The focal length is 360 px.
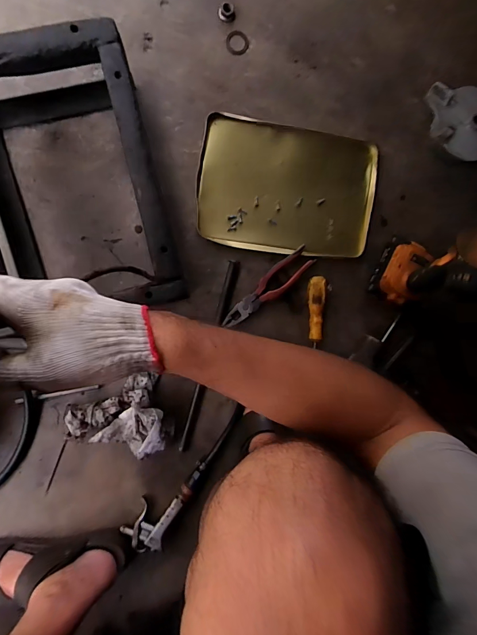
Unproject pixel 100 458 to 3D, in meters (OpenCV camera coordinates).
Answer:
(-0.239, 0.245, 0.633)

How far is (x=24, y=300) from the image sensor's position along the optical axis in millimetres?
242

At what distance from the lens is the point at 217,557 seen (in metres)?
0.176

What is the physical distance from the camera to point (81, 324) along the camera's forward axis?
9.68 inches

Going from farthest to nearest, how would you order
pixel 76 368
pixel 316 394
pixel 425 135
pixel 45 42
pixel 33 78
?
pixel 425 135
pixel 33 78
pixel 45 42
pixel 316 394
pixel 76 368

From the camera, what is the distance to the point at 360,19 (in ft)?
2.182

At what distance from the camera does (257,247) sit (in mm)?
653

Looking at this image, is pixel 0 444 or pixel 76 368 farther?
pixel 0 444

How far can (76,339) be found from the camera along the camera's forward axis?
0.241 m

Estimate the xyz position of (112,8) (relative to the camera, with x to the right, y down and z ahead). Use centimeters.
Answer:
(-20.7, -50.8, 59.7)

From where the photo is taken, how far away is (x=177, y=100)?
615mm

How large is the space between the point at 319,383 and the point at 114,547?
0.546 meters

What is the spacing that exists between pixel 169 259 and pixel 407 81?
1.956 feet

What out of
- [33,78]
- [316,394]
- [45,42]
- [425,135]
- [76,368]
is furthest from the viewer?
[425,135]

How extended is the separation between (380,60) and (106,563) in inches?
39.93

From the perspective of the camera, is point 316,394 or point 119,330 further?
point 316,394

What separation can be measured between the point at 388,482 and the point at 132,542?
20.88 inches

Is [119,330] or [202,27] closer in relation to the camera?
[119,330]

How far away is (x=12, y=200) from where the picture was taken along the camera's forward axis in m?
0.584

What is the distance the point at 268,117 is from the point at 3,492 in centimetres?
79.5

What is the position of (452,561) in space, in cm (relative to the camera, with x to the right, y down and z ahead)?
(13.8, 15.7, 23.4)

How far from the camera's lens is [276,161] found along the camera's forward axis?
638 millimetres

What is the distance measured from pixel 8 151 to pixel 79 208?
0.135m
